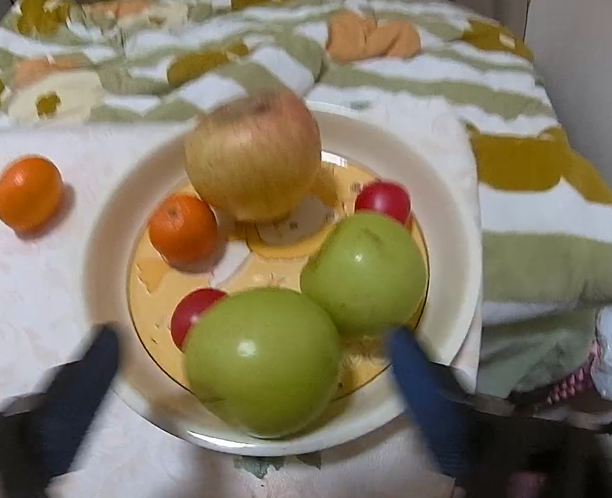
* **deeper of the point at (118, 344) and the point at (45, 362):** the point at (45, 362)
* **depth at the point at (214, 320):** 11.9 cm
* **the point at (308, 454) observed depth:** 14.2 cm
